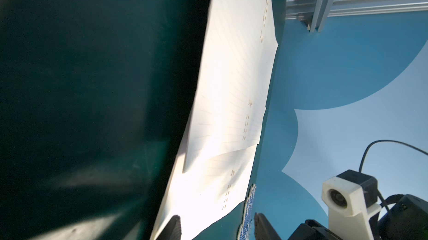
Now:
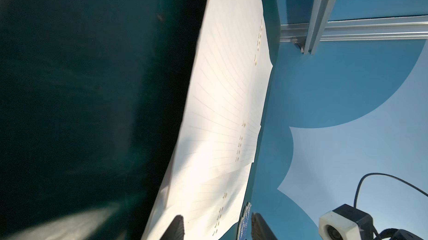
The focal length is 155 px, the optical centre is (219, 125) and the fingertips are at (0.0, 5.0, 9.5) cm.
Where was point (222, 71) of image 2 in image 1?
[231, 44]
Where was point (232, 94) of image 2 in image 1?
[240, 72]
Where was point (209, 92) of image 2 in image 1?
[219, 69]
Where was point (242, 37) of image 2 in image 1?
[249, 10]
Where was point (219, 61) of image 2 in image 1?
[228, 33]
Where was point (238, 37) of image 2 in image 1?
[245, 9]
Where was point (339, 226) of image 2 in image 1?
[343, 188]
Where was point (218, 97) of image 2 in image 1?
[227, 72]
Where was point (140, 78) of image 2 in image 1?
[155, 46]
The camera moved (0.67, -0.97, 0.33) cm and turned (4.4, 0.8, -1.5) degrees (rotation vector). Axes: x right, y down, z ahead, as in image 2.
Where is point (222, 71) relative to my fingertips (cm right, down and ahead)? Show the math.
Match in image 1: (231, 44)
Lens distortion: small, but non-square pixels can throw off triangulation
Depth ≈ 12.3 cm
Right of the camera ≈ 0.3 cm
Down from the camera ≈ -4.1 cm
From the fingertips = (right, down, depth) - fingertips = (0.3, -4.1, 12.3) - (0.0, 5.0, 9.5) = (0.3, -9.1, 2.8) cm
If I closed now, would that point be between the fingertips? no
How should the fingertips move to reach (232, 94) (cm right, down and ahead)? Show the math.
Match in image 1: (240, 72)
Lens distortion: small, but non-square pixels can throw off triangulation
Depth ≈ 15.7 cm
Right of the camera ≈ 1.4 cm
Down from the camera ≈ -3.0 cm
From the fingertips = (right, down, depth) - fingertips = (1.4, -3.0, 15.7) - (0.0, 5.0, 9.5) = (1.4, -8.0, 6.2) cm
If I closed now, would that point be between the fingertips? no
